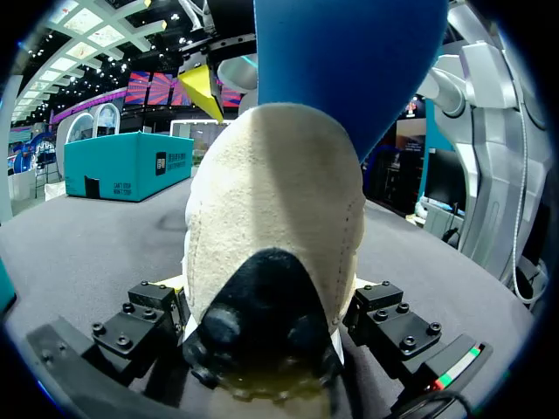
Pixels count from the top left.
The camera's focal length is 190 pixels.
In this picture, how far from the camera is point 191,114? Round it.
4.86 metres.
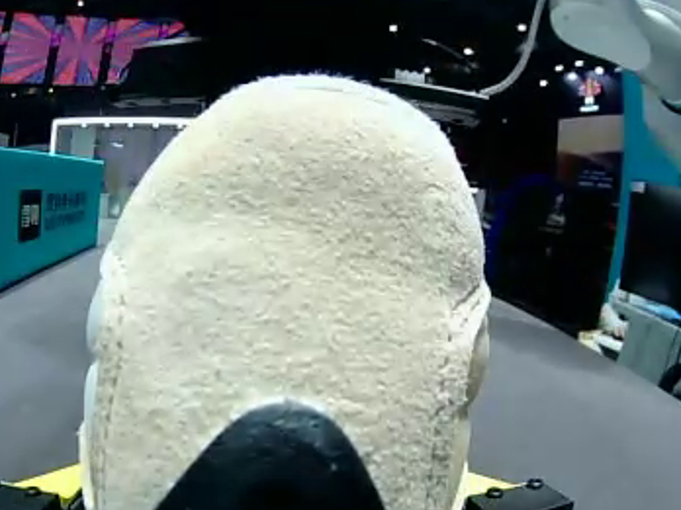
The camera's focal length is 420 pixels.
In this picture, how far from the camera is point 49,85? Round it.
4.46 metres.
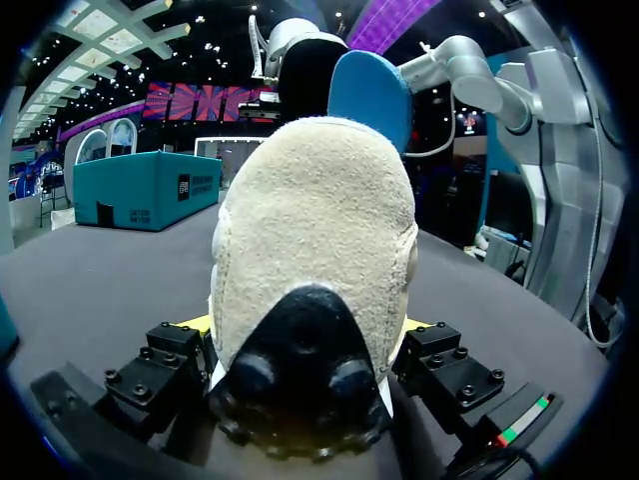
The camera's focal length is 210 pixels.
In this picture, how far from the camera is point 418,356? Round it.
0.06 metres.
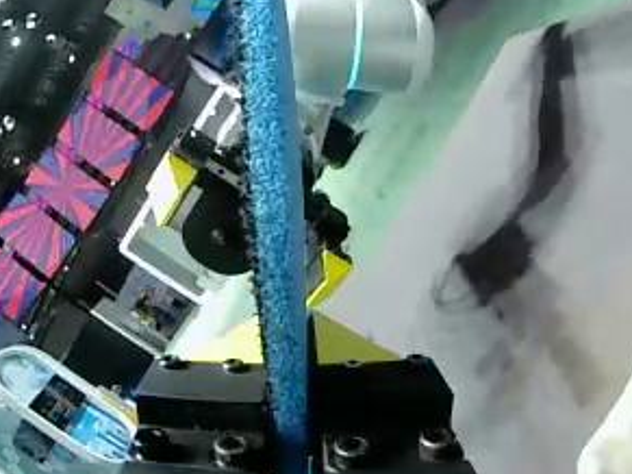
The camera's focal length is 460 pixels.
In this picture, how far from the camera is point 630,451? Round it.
0.16 metres.
